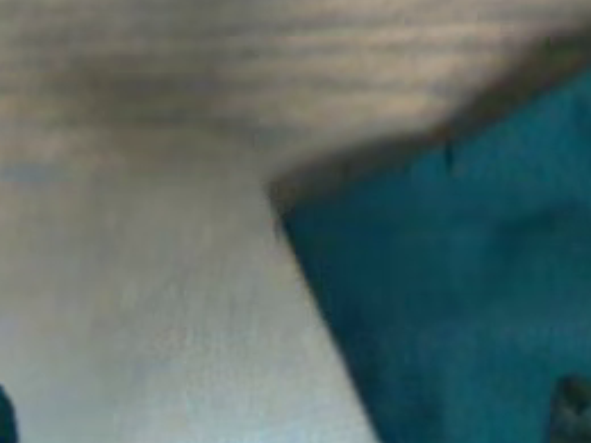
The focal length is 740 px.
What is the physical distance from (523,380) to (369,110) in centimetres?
12.0

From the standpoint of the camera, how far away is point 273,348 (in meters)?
0.279

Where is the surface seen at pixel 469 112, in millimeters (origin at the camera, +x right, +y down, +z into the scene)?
(73, -46, 311)

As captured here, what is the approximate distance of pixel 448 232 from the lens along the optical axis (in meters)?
0.292

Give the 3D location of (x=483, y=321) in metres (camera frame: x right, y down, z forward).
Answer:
(0.071, 0.037, 0.288)

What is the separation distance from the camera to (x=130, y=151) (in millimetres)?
283

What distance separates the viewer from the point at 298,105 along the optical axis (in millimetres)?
298

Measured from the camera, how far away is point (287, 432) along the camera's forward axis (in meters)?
0.274

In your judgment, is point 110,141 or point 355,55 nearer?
point 110,141

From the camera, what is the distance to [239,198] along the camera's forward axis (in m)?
0.287

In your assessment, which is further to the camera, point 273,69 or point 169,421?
point 273,69

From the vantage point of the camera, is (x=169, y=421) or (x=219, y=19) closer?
(x=169, y=421)

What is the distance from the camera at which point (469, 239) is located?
0.293 metres

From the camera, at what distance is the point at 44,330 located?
0.266 meters

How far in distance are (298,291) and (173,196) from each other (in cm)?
6.0

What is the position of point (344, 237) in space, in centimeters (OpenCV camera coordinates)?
(1.8, 0.6, 28.8)

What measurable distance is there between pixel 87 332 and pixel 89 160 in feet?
0.212

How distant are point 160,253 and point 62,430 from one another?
0.070 meters

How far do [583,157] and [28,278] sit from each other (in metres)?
0.219

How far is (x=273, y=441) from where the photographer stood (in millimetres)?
273

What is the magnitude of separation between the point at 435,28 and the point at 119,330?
0.181 metres
